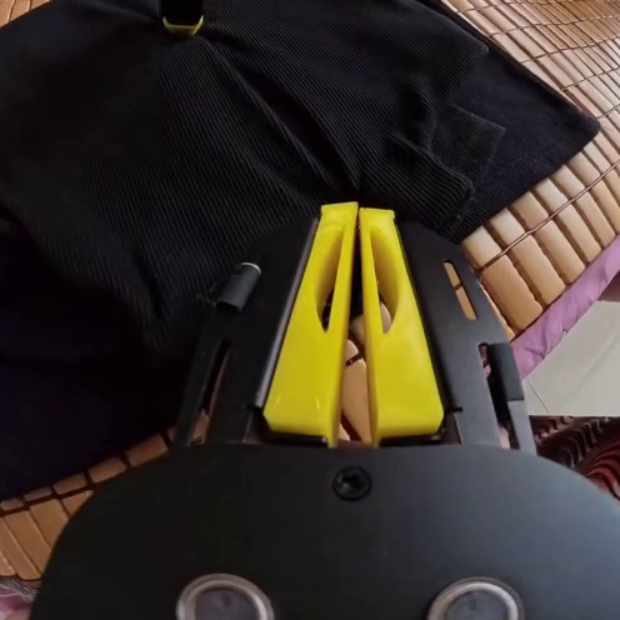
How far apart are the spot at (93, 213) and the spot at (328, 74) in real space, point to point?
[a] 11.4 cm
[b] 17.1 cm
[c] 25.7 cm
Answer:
[b]
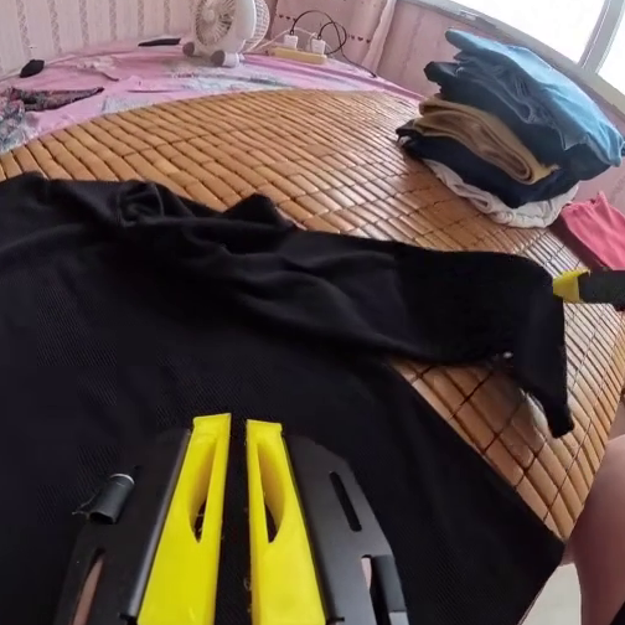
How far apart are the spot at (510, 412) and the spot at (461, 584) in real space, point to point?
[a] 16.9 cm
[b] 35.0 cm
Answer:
[a]
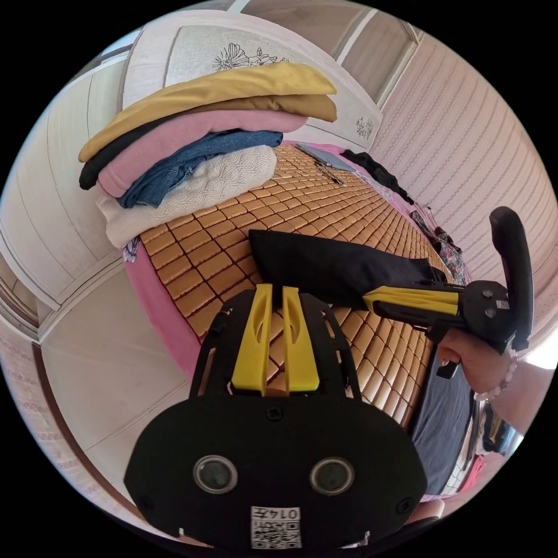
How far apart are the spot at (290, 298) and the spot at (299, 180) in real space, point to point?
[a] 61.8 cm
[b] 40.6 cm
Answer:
[b]
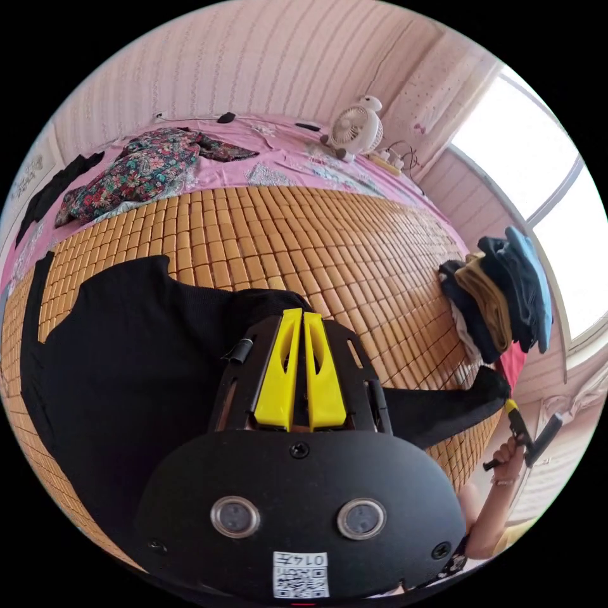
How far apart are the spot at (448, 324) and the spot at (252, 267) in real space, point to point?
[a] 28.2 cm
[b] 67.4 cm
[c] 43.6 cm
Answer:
[c]
